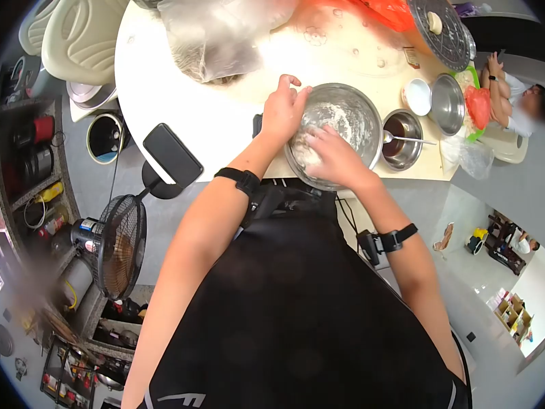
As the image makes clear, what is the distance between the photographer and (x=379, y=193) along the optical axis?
34.7cm

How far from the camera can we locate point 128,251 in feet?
1.69

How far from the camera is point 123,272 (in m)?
0.43

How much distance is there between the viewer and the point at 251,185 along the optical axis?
310 mm

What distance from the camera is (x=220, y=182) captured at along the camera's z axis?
0.29 metres

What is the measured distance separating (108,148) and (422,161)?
157.3 cm

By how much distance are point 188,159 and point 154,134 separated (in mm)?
112

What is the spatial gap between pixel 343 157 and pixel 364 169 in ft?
0.15

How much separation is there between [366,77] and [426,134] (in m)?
0.29

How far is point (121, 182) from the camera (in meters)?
1.20

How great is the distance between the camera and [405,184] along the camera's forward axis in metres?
1.47

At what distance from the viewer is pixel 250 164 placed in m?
0.32

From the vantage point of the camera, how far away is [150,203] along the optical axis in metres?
1.31

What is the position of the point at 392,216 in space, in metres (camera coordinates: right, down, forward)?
(0.216, 0.021, 0.332)

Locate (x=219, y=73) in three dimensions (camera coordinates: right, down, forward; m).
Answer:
(-0.091, -0.220, 0.294)

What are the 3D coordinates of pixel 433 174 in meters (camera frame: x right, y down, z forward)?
(0.615, -0.121, 0.621)

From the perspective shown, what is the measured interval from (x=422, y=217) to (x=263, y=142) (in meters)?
2.00
